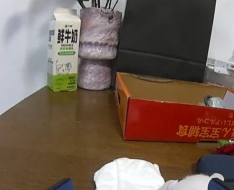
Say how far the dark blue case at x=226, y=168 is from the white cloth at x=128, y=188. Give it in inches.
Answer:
5.0 in
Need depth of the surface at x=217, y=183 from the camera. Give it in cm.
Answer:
10.7 cm
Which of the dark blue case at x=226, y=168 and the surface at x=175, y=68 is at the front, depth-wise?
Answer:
the dark blue case at x=226, y=168
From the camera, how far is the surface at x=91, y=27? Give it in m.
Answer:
0.561 m
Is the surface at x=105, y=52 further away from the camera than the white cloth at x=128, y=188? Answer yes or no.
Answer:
yes
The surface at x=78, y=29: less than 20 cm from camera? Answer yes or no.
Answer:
no
